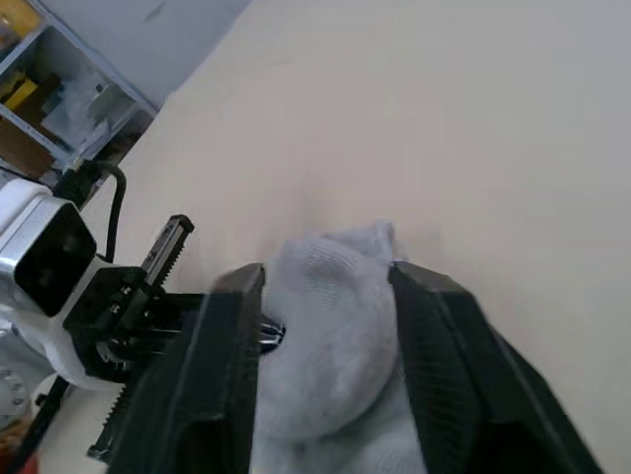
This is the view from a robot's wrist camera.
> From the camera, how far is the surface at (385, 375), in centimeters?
about 13 cm
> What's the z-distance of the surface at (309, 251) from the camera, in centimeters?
about 16 cm
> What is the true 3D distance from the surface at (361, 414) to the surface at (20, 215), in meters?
about 0.15 m
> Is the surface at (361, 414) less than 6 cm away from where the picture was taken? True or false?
false
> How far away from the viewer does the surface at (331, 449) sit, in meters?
about 0.13 m
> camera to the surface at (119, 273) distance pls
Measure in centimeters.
about 20 cm
